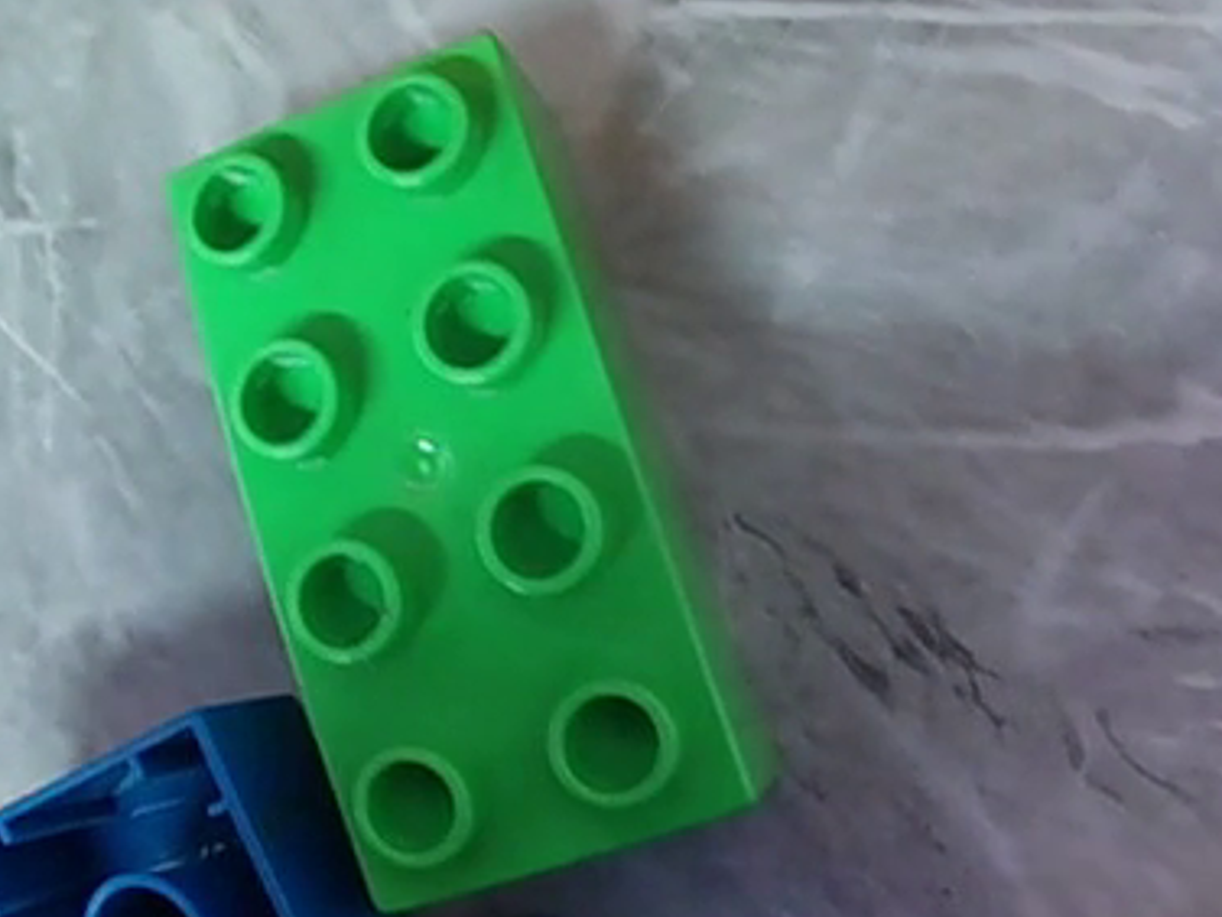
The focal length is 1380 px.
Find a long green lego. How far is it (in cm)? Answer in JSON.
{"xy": [511, 658], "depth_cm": 9.9}
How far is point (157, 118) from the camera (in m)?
0.132
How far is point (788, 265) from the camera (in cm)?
12.0
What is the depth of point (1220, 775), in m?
0.108
